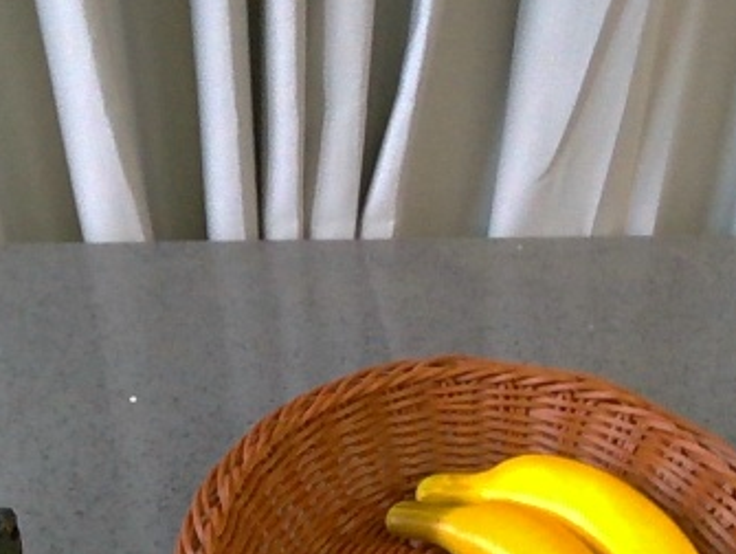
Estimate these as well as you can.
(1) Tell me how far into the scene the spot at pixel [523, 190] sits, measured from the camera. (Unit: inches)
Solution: Around 26.0 inches
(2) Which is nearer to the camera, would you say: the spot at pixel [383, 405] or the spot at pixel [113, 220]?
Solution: The spot at pixel [383, 405]
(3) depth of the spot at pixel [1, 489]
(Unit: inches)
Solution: Around 17.1 inches
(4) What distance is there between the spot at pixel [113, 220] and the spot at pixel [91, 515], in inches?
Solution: Around 12.2 inches
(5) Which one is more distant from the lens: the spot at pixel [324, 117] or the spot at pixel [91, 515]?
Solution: The spot at pixel [324, 117]
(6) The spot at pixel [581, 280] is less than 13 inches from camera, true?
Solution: Nope
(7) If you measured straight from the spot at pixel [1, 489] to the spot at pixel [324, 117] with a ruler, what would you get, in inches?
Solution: Around 13.4 inches
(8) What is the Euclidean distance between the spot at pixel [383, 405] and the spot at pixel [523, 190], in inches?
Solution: Around 11.8 inches
